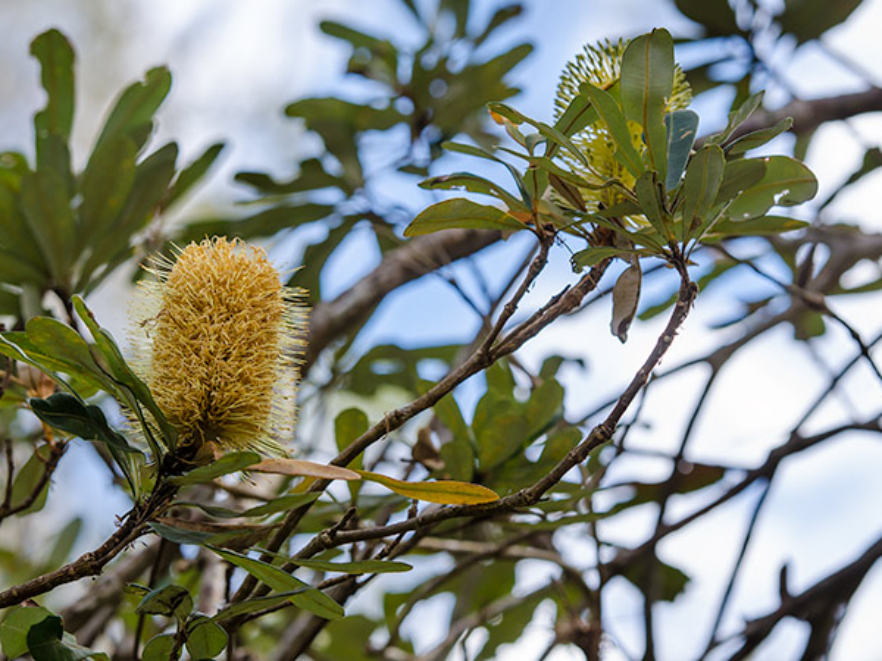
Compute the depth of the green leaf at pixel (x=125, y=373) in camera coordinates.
The depth is 24.7 in.
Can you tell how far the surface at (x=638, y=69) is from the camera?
Depth: 26.4 in.
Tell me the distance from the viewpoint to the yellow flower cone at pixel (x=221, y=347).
That's 27.4 in.
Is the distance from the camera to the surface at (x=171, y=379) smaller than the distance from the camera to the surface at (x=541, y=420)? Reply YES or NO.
YES
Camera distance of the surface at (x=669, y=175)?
Approximately 25.9 in.
